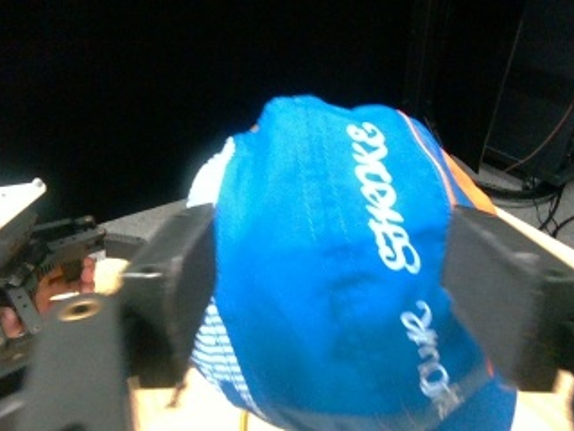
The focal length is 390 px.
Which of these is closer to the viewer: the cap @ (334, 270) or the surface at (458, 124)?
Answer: cap @ (334, 270)
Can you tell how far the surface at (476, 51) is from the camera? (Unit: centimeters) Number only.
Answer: 125.3
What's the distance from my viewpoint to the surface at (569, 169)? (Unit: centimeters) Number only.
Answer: 148.5
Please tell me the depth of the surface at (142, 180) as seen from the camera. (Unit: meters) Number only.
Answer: 1.183
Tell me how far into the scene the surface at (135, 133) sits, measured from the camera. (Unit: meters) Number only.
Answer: 1.078
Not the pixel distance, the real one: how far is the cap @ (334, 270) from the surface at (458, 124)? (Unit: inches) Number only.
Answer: 59.1
